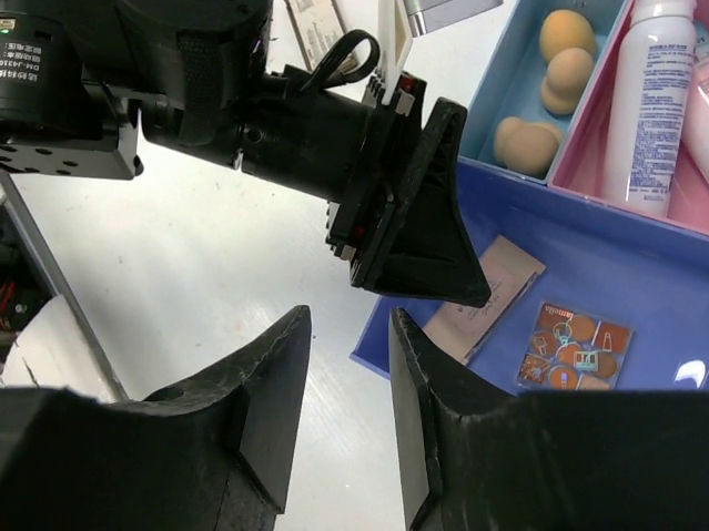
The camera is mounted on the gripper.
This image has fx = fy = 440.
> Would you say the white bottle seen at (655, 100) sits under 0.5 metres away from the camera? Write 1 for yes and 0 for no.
1
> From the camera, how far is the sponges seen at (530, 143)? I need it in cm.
30.2 centimetres
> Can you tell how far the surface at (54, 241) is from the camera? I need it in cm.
59.2 centimetres
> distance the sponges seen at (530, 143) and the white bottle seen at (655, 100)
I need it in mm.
78 millimetres
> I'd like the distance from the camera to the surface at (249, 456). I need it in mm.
79 millimetres
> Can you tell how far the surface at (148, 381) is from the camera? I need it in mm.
487 millimetres
